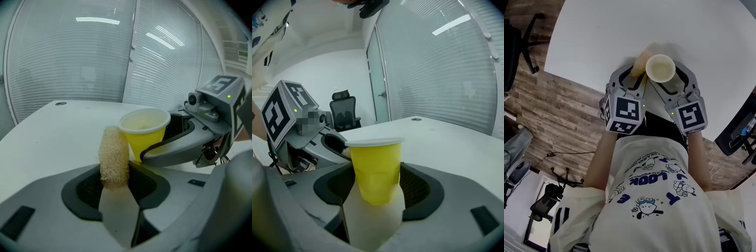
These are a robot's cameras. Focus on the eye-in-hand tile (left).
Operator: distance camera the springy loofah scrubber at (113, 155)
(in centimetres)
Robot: around 8.8 centimetres
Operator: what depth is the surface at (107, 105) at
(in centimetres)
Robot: around 40.2 centimetres
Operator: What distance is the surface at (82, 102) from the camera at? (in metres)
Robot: around 0.384 metres
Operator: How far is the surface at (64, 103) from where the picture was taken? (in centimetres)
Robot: around 32.3 centimetres
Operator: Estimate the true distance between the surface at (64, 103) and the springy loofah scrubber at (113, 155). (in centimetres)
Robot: around 43.7 centimetres
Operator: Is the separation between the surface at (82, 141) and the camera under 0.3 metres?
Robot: yes
